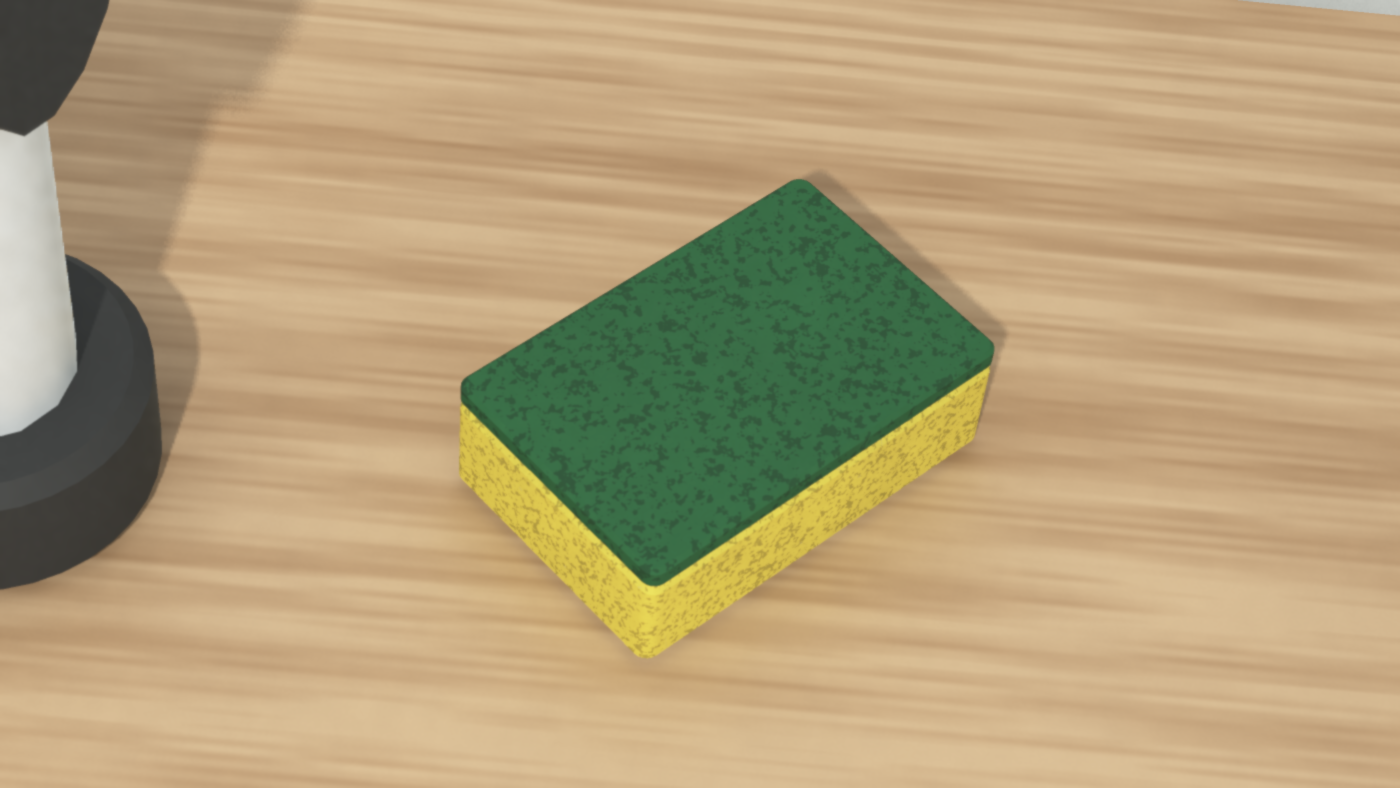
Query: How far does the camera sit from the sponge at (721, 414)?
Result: Roughly 25.6 in.
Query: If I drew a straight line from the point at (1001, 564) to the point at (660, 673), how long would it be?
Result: Roughly 3.2 in.
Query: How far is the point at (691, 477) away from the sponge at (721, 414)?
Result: It's about 0.7 in.
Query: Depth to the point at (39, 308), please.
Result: It's 24.1 in away.
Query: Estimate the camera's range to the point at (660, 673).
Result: Somewhere near 25.5 in.
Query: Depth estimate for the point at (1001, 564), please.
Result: It's 26.5 in away.
